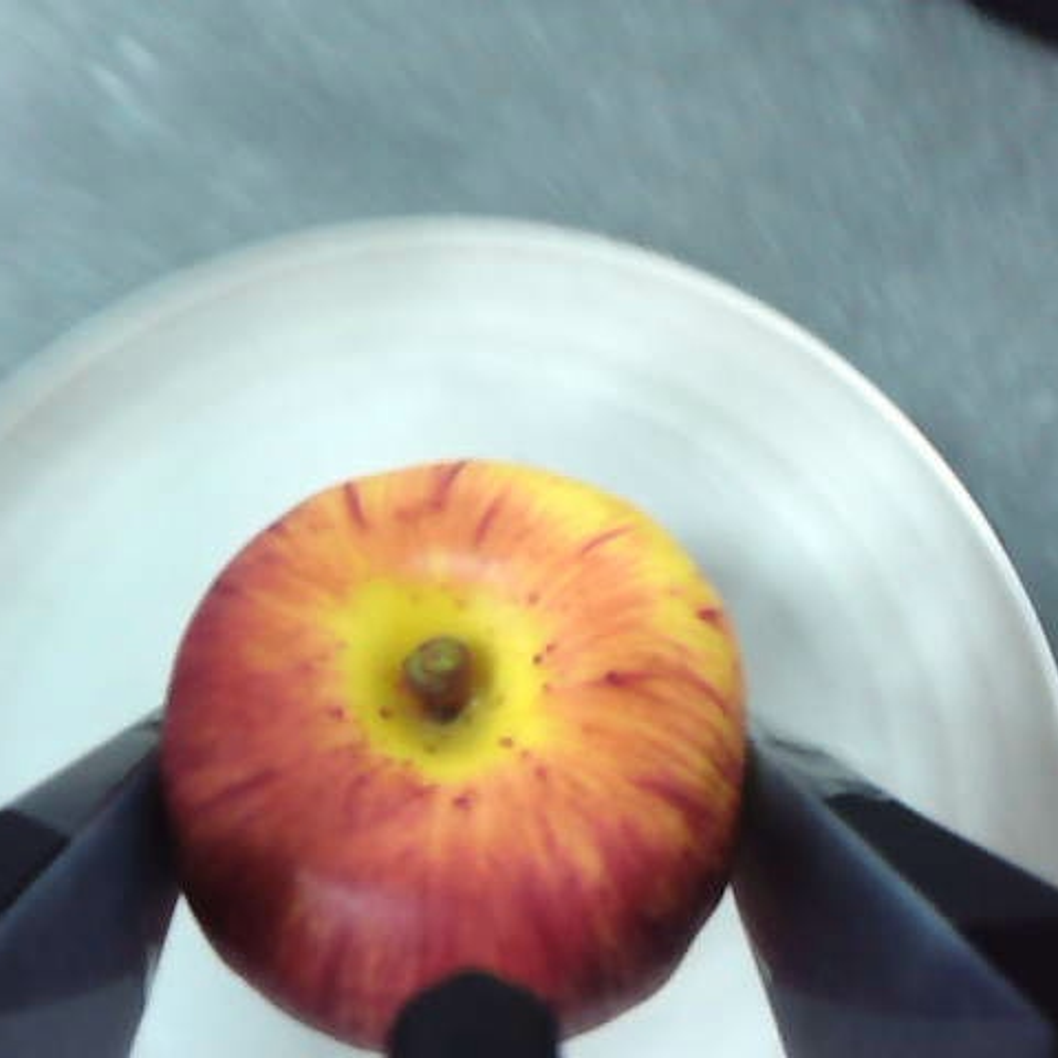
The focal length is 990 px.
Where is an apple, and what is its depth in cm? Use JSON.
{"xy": [452, 737], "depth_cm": 9.9}
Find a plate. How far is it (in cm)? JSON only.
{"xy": [3, 629], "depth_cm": 19.9}
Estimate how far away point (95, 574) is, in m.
0.200
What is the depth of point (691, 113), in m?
0.220
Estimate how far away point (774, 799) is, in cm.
11.2
